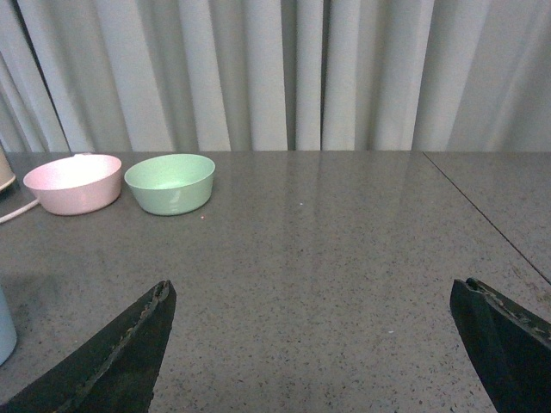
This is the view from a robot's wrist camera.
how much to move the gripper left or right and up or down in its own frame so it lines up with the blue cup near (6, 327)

21.7 cm left, 14.1 cm down.

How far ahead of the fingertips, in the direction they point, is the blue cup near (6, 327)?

~10.6 cm.

